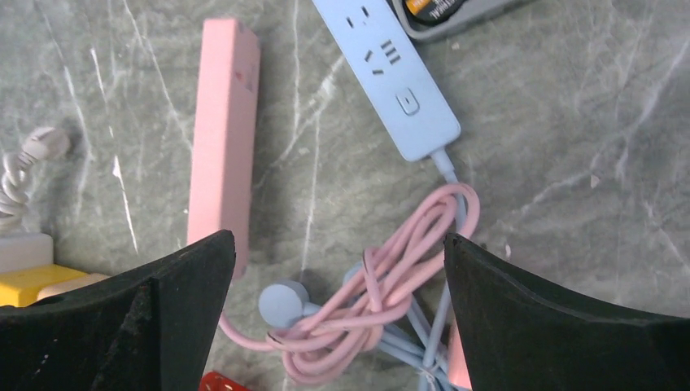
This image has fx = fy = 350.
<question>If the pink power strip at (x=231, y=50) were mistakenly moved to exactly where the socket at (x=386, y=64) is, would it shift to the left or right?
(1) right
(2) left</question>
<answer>1</answer>
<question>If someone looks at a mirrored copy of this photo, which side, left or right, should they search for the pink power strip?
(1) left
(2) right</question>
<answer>2</answer>
